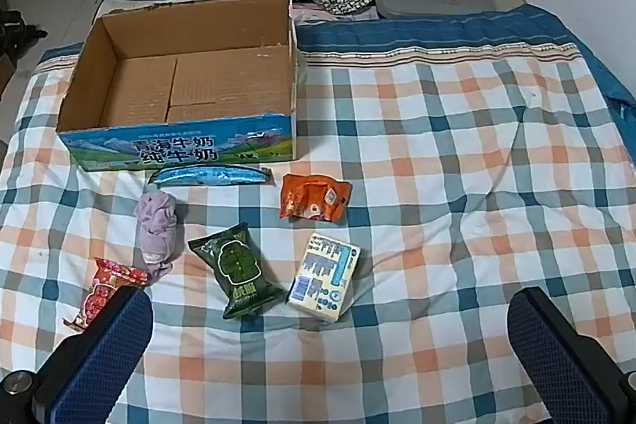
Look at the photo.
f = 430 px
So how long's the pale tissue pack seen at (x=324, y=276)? 9.4 centimetres
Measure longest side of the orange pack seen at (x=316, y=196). 8.9 centimetres
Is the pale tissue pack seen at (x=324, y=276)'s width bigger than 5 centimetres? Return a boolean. true
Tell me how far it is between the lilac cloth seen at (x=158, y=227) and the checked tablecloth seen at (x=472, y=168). 44.1 centimetres
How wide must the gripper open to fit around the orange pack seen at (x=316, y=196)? 6.1 centimetres
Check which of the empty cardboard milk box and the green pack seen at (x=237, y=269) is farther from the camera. the empty cardboard milk box
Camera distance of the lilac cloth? 49.8 centimetres
